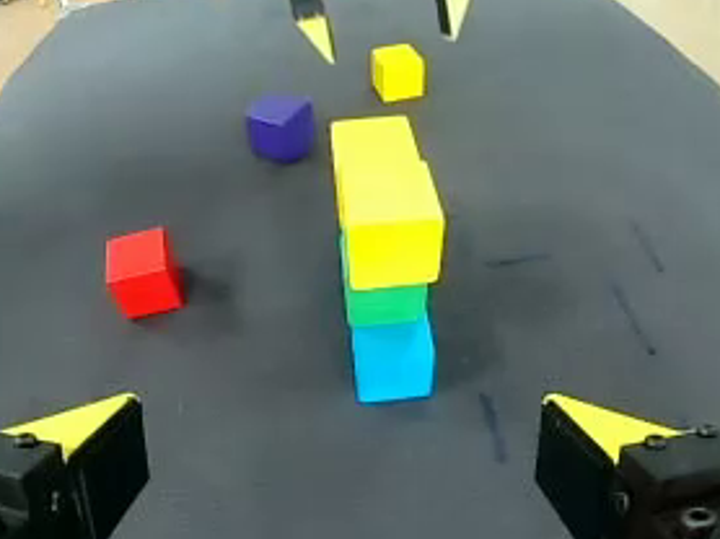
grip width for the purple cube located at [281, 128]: 4.2 cm
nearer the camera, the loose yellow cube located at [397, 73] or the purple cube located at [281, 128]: the purple cube
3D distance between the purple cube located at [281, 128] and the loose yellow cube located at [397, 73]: 10.5 cm
